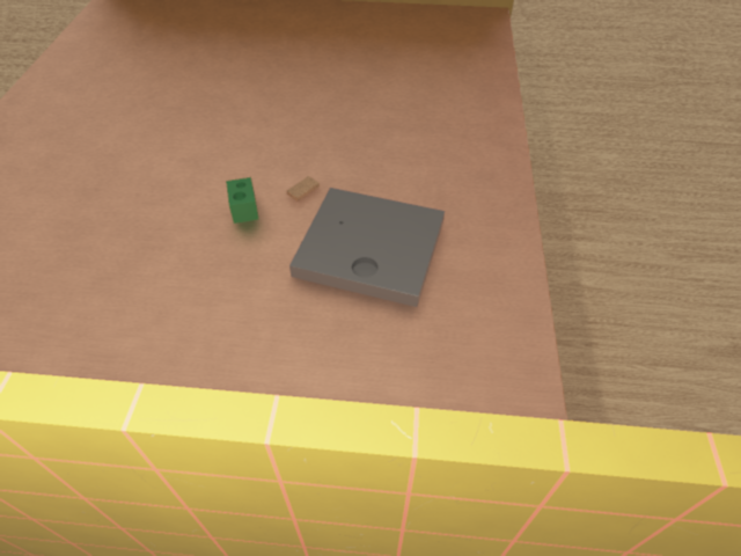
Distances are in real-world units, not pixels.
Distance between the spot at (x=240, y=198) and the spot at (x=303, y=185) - 11.9 cm
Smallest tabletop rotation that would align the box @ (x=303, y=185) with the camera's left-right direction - 48°
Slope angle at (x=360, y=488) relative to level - 90°
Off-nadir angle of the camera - 39°
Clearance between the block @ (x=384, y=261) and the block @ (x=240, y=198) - 10.1 cm
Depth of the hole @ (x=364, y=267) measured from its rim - 1.3 cm
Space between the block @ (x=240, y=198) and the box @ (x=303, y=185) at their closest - 5.5 cm
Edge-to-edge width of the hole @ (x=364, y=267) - 4.1 cm
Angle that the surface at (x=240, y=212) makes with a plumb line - 0°
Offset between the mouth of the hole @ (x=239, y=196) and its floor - 1.2 cm
